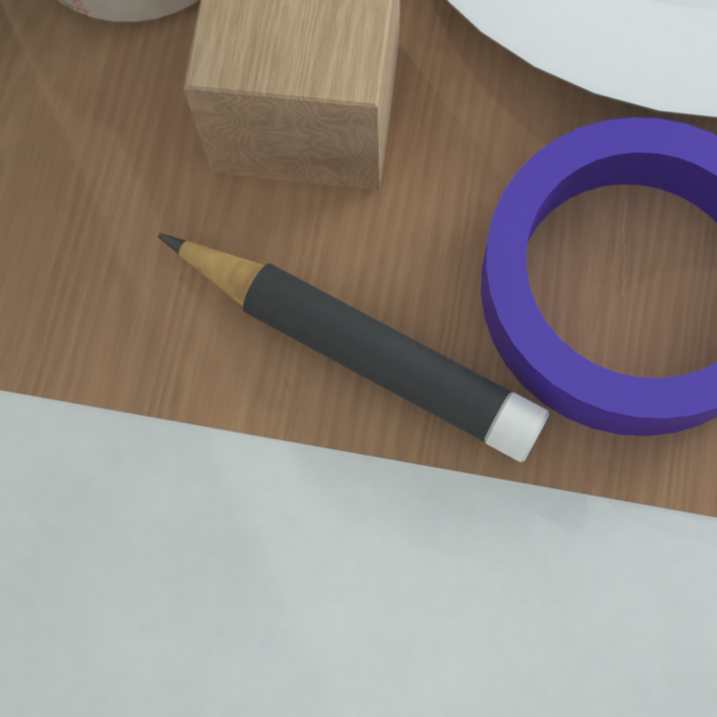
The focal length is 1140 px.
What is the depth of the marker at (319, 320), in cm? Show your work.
Physical size ≈ 14.1 cm
Edge pixels: (159, 234), (536, 437)
Apparent size = √((536 − 159)² + (437 − 234)²) = 428 px
Depth = focal length × physical size ÷ apparent size = 1140 × 14.1 ÷ 428 = 37.6 cm
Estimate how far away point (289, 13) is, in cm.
34.8
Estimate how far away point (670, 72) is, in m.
0.386
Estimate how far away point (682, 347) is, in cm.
37.5
